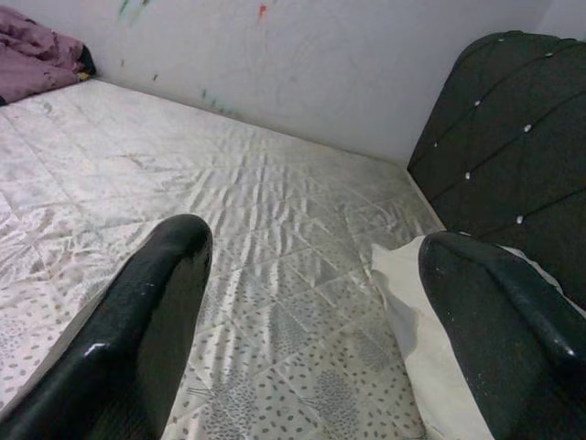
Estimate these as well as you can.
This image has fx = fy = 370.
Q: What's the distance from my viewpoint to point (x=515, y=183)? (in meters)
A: Approximately 0.877 meters.
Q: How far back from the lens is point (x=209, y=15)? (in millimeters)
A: Roughly 1261 millimeters.
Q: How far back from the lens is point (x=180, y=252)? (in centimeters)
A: Looks like 8.0 centimeters.
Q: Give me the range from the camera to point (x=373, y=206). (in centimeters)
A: Roughly 109.8 centimeters from the viewpoint.
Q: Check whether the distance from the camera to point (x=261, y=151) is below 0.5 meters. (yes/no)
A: no
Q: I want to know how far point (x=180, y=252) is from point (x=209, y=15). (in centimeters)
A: I get 139.8 centimeters.
